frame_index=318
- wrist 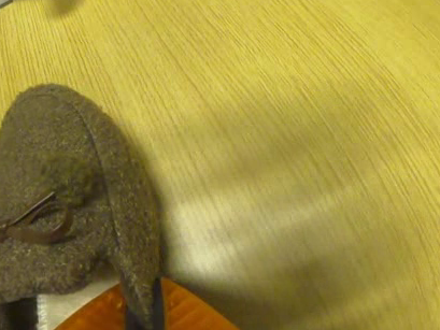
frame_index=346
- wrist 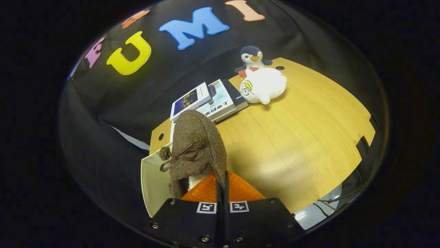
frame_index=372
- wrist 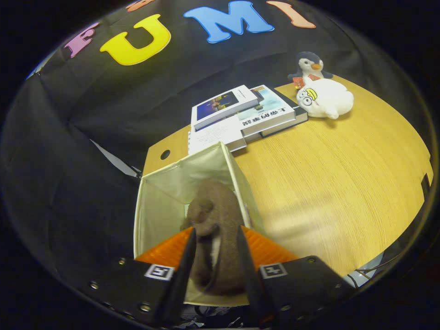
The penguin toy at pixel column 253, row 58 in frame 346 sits 381 mm from the camera.
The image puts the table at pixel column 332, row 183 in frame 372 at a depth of 271 mm.
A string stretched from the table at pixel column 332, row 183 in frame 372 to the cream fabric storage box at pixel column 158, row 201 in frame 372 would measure 396 mm.
